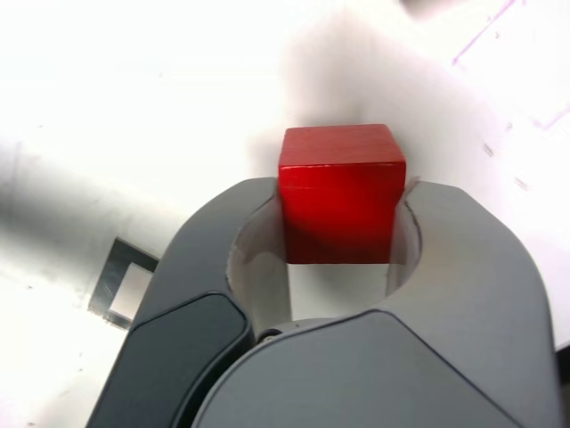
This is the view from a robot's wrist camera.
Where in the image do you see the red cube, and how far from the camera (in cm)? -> column 338, row 191, 11.0 cm
